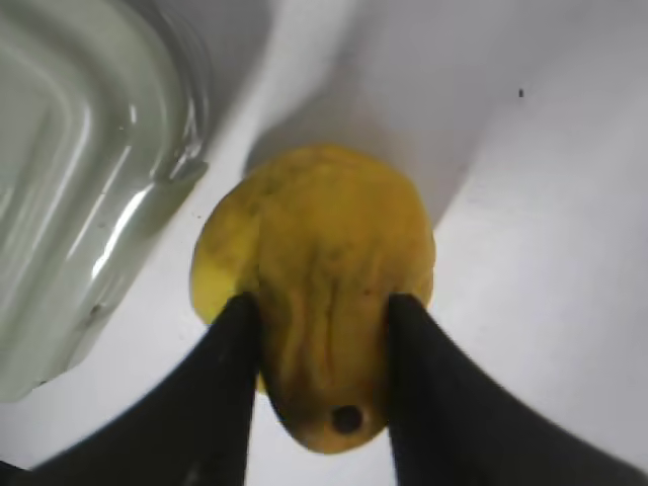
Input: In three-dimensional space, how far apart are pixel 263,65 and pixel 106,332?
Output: 14.7 cm
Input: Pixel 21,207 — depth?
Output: 12.2 cm
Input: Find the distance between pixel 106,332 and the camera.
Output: 23.1 cm
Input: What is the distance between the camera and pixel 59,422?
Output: 26.7 cm
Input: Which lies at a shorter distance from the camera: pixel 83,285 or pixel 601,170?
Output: pixel 83,285
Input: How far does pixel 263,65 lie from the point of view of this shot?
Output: 16.2 cm
